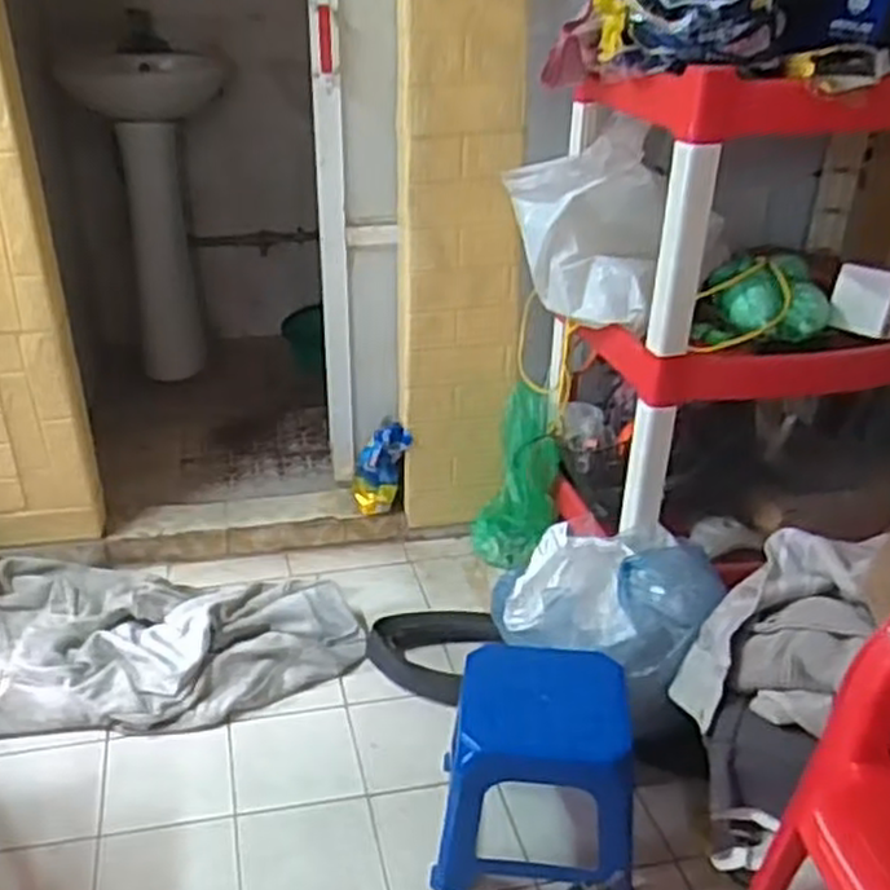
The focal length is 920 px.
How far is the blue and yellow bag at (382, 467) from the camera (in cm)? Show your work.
Opposite edges: (393, 420), (368, 516)
Real size ≈ 20.5 cm
Apparent size = √((393 − 368)² + (516 − 420)²) = 99 px
Depth = focal length × real size / apparent size = 920 × 20.5 / 99 = 190.5 cm
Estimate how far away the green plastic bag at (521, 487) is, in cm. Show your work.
Opposite edges: (547, 393), (497, 568)
Real size ≈ 34.8 cm
Apparent size = √((547 − 497)² + (568 − 393)²) = 182 px
Depth = focal length × real size / apparent size = 920 × 34.8 / 182 = 175.9 cm
